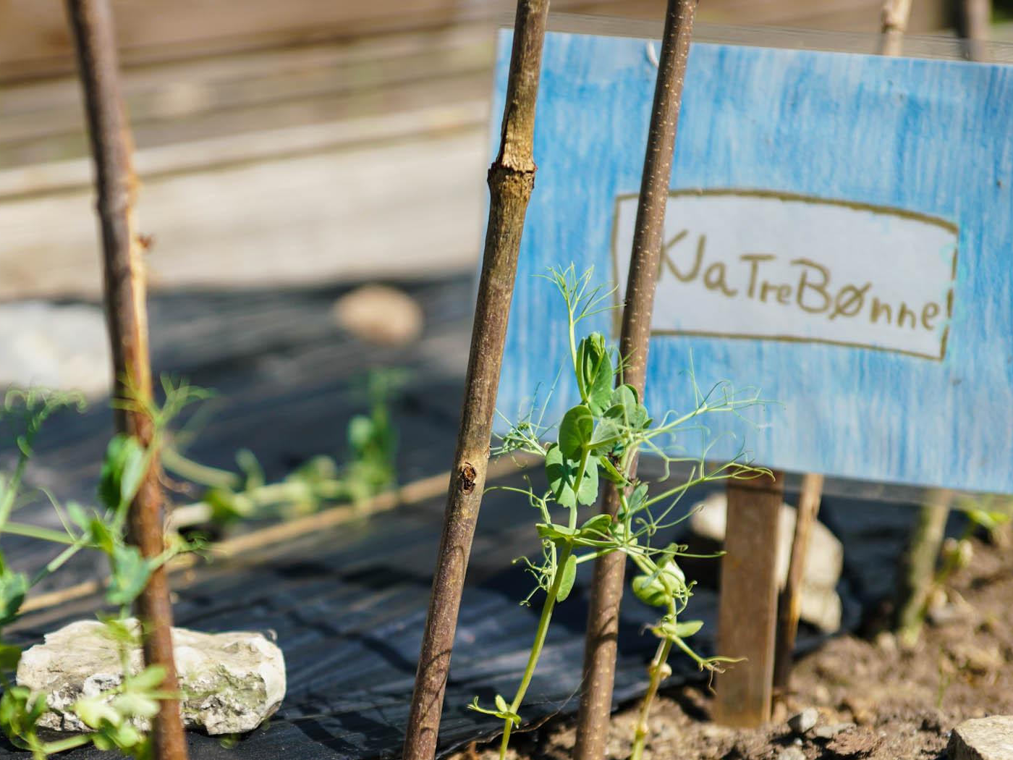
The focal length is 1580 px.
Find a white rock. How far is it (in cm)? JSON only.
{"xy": [200, 665], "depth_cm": 76.5}
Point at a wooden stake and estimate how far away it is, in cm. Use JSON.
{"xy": [749, 600], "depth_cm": 82.5}
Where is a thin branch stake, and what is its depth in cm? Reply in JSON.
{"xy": [795, 580], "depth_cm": 85.7}
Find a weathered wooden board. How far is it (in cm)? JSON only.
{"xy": [57, 242], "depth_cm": 141.0}
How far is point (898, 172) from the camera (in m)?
0.787
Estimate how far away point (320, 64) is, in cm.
175.7
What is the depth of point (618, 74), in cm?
81.1
